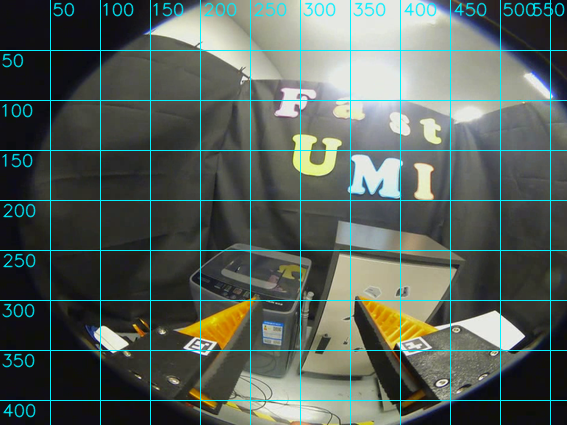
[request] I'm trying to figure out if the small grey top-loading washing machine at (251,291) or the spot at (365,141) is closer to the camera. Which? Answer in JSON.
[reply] {"value": "small grey top-loading washing machine at (251,291)"}
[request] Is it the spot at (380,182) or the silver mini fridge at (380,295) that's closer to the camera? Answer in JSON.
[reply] {"value": "silver mini fridge at (380,295)"}
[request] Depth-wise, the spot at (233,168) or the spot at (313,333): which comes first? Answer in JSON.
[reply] {"value": "spot at (313,333)"}
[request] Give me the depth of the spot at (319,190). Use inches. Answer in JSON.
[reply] {"value_in": 47.9}
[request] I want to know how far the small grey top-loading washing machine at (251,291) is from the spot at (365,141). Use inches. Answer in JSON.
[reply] {"value_in": 48.1}
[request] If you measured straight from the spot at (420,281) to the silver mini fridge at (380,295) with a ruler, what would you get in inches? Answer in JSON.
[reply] {"value_in": 4.9}
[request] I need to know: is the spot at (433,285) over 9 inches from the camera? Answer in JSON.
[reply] {"value": true}
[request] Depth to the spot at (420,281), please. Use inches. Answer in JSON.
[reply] {"value_in": 15.7}
